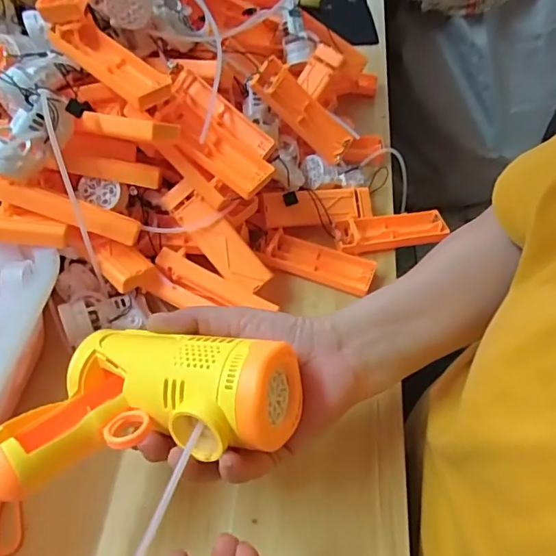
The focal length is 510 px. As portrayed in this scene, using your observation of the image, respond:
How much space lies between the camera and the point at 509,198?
347 mm

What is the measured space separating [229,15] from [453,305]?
0.366m

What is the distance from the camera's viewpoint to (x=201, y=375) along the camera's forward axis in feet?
0.865

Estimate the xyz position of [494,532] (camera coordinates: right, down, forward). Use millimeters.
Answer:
(107, 126, 251)

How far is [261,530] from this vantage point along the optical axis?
0.329 m

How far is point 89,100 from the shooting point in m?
0.410

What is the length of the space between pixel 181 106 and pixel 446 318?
26.3 centimetres

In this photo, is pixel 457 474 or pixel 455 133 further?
pixel 455 133

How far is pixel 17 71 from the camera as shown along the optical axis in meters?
0.380

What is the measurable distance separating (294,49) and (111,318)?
1.050 feet

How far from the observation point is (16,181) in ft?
1.202

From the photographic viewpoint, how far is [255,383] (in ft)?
0.854

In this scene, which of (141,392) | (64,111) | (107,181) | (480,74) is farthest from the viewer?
(480,74)

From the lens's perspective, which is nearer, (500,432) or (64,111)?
(500,432)

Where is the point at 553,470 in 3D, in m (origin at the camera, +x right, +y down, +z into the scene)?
(0.118, 0.082, 0.218)

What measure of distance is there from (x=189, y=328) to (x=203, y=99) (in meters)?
0.229

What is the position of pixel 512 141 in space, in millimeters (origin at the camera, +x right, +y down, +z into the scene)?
(609, -355, 1319)

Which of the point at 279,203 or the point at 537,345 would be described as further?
the point at 279,203

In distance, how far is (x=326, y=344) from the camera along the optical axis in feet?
0.991

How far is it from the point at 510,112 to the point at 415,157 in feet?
0.895

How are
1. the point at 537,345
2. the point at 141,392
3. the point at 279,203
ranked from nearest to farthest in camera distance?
the point at 537,345, the point at 141,392, the point at 279,203

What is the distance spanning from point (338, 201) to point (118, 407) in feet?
0.947

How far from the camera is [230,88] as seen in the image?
1.526 ft
